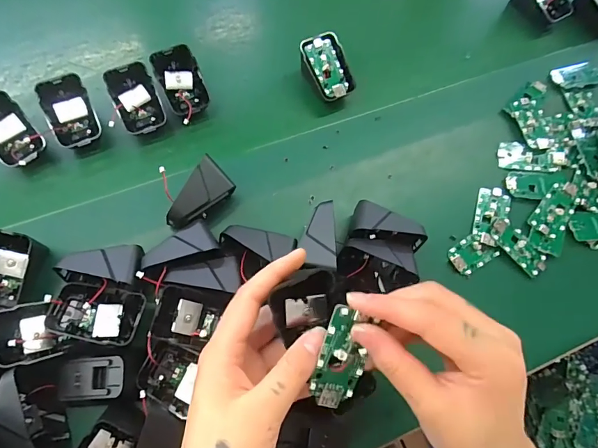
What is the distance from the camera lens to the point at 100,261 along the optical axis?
0.313 metres

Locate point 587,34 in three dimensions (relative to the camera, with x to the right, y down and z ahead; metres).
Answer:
(0.366, -0.242, 0.518)

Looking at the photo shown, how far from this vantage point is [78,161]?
39.4 centimetres

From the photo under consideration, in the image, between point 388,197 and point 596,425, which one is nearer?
point 388,197

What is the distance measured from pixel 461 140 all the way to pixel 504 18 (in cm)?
21.3

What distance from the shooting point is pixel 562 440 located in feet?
2.142

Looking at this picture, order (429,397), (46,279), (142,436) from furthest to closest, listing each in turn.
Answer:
(46,279)
(142,436)
(429,397)

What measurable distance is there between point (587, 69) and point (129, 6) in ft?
1.966

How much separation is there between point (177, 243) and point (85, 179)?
0.151m

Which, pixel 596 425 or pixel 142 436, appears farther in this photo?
pixel 596 425

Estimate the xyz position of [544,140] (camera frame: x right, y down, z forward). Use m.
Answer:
(0.265, -0.091, 0.437)

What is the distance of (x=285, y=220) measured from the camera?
380 mm

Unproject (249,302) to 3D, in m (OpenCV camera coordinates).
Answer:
(-0.030, 0.047, 0.234)

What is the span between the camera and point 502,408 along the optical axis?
209mm

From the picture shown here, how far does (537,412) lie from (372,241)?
541 mm

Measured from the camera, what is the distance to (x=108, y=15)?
53.0 cm

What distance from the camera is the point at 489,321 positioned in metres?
0.226

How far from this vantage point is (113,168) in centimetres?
40.2

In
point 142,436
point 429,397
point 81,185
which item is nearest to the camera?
point 429,397

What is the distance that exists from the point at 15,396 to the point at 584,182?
0.556 meters

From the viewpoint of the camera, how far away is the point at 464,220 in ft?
1.337

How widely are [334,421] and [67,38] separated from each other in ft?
1.851
